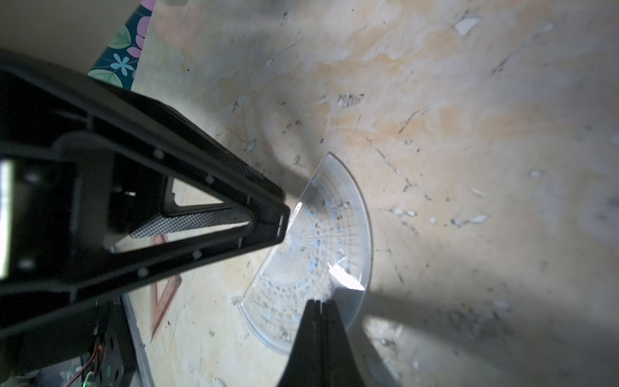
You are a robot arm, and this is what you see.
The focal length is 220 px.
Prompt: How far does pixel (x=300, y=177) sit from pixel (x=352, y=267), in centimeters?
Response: around 5.1 centimeters

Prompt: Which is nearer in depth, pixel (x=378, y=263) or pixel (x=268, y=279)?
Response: pixel (x=378, y=263)

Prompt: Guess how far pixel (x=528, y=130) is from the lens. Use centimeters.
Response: around 6.9 centimeters

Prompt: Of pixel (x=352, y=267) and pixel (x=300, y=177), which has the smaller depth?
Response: pixel (x=352, y=267)

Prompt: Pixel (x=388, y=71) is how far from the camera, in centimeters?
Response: around 9.7 centimeters

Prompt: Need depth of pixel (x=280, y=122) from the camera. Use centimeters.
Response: around 13.2 centimeters

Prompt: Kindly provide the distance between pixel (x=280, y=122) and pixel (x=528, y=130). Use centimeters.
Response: around 11.2 centimeters

